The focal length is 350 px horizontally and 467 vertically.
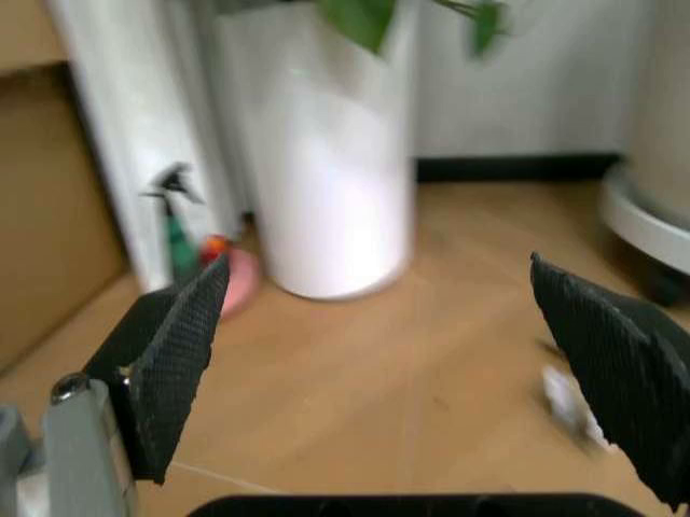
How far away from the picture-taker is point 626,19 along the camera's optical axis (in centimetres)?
82.9

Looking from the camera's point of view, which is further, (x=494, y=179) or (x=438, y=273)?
(x=494, y=179)

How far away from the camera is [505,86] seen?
958 millimetres

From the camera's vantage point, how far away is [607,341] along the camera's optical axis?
8.4 cm

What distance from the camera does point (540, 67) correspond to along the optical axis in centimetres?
91.6

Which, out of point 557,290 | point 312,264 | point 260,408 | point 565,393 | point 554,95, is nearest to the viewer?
point 557,290

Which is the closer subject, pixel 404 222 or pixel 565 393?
pixel 565 393

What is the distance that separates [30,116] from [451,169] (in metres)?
1.06

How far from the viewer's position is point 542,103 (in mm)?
947

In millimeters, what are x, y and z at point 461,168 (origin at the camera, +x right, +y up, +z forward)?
(375, 217, 1067)

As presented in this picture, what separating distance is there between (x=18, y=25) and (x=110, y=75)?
165mm

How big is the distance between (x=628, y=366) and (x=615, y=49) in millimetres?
1080

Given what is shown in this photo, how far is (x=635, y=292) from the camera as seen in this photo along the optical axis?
0.63m

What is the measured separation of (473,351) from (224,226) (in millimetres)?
683

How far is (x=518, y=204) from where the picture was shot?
93.0cm

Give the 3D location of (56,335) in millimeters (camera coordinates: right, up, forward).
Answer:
(-642, -123, 781)

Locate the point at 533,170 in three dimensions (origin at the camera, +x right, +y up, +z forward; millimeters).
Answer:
(565, 202, 1008)

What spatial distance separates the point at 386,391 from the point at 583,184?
80.0 centimetres

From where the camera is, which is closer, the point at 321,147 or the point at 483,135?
the point at 321,147

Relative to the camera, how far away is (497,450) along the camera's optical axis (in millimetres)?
453

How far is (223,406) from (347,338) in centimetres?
23.0

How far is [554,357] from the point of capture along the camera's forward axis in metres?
0.55

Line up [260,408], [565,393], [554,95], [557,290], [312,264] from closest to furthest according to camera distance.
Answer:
1. [557,290]
2. [565,393]
3. [260,408]
4. [312,264]
5. [554,95]
